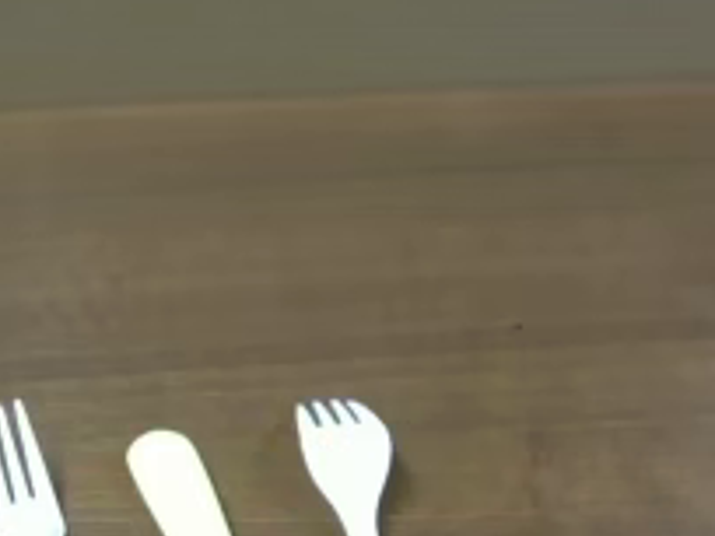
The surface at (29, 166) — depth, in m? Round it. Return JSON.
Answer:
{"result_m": 0.55}
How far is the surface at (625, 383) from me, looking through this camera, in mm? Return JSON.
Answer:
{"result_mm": 411}
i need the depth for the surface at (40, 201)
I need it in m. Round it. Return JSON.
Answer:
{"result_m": 0.51}
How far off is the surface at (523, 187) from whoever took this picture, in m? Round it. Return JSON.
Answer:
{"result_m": 0.53}
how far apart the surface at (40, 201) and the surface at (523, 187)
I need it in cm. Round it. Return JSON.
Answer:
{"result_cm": 22}
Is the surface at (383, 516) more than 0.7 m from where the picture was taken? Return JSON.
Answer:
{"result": false}
